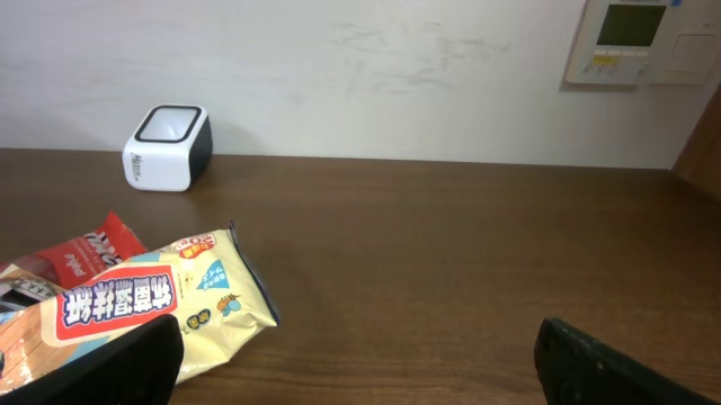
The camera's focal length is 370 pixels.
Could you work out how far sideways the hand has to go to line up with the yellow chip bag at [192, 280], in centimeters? Left by 13.3 centimeters
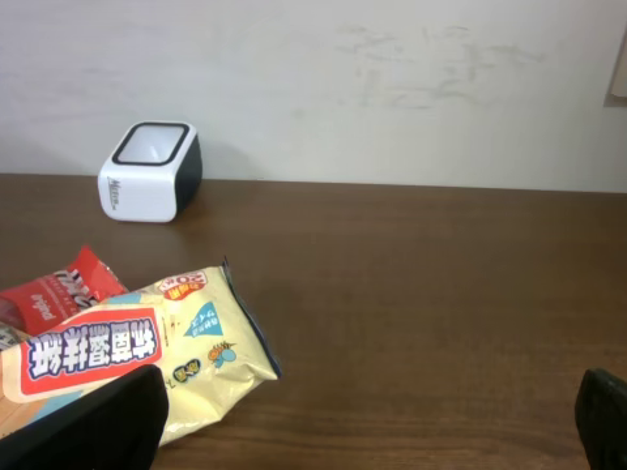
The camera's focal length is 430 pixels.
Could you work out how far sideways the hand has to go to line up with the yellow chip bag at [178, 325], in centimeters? Left by 13.3 centimeters
